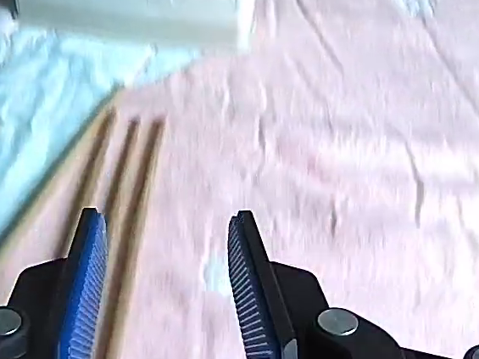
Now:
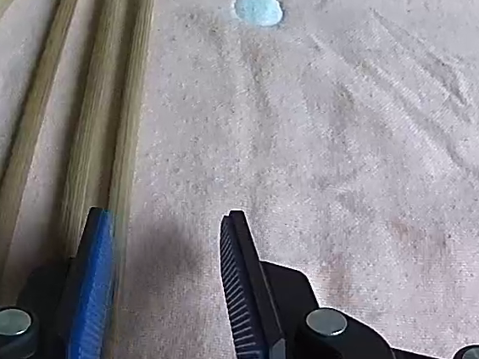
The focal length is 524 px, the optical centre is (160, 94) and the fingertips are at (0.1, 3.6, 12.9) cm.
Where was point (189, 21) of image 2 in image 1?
[165, 283]
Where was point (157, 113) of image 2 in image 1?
out of view
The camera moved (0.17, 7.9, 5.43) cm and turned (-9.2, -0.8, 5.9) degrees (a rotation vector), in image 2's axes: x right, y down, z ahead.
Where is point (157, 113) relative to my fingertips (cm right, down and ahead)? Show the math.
Match in image 1: out of view, so can't triangulate
Depth by eye ~ 17.3 cm
Right of the camera = (x - centre x) * depth / focal length = (157 - 160) * 17.3 / 524 = -0.1 cm
Down from the camera = (y - centre y) * depth / focal length = (113 - 94) * 17.3 / 524 = 0.6 cm
From the fingertips = (right, down, depth) - fingertips = (-0.1, 0.6, 17.3) - (0.1, 3.6, 12.9) = (-0.2, -3.0, 4.4) cm
Between the fingers? no
